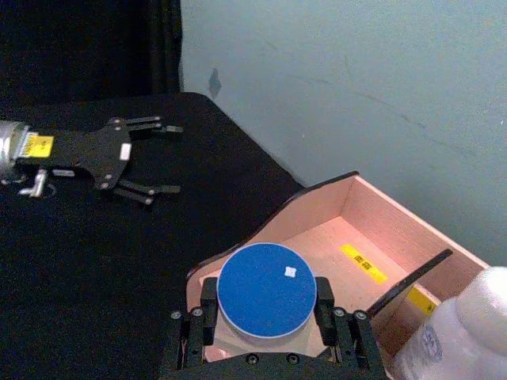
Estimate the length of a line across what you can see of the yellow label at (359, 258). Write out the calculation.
True size ≈ 4.7 cm
Edges: (344, 245), (384, 281)
Size in the image = sqrt((384 - 344)^2 + (281 - 245)^2) = 54 px
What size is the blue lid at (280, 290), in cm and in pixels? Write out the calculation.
True size ≈ 4.7 cm
Edges: (217, 290), (315, 290)
Size in the image = 315 - 217 = 98 px
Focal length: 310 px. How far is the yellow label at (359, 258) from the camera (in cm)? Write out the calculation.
Depth = focal length * true size / size in the image = 310 * 4.7 / 54 = 27.0 cm
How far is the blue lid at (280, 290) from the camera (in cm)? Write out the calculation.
Depth = focal length * true size / size in the image = 310 * 4.7 / 98 = 14.9 cm
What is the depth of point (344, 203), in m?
0.331
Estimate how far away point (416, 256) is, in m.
0.275
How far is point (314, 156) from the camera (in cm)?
49.0
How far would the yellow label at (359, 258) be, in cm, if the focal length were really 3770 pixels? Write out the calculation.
Depth = focal length * true size / size in the image = 3770 * 4.7 / 54 = 328.1 cm
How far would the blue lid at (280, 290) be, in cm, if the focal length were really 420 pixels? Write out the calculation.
Depth = focal length * true size / size in the image = 420 * 4.7 / 98 = 20.1 cm
